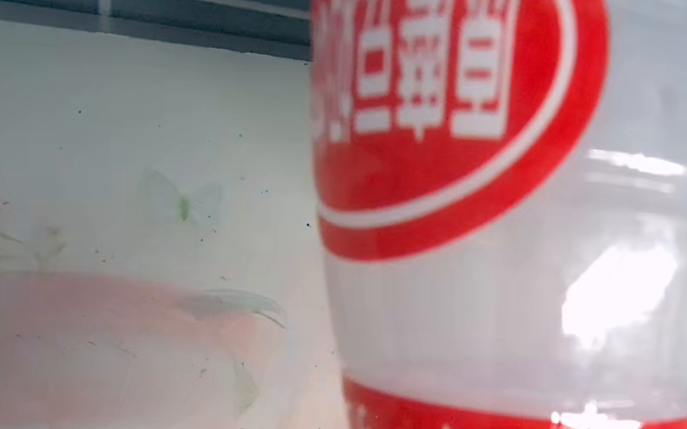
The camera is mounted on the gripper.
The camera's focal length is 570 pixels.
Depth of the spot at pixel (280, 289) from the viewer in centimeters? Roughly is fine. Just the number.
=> 35
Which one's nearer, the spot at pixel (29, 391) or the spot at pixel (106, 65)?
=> spot at pixel (29, 391)
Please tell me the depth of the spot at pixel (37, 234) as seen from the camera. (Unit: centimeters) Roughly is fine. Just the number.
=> 33
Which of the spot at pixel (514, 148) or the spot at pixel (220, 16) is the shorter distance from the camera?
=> spot at pixel (514, 148)
